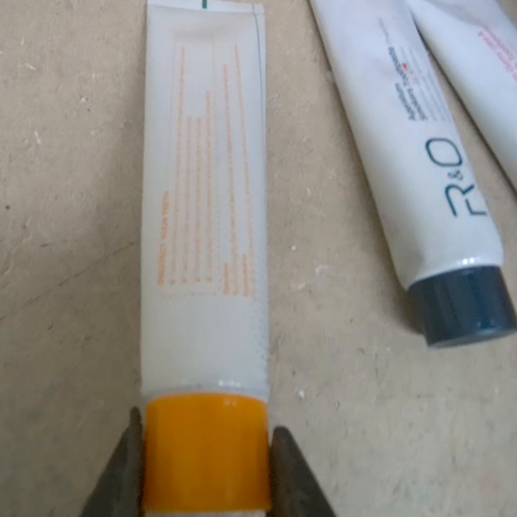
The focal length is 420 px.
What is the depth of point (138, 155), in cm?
15.3
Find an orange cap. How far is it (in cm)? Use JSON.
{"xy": [204, 432], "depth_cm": 8.2}
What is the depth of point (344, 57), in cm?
17.1
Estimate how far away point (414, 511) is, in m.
0.13
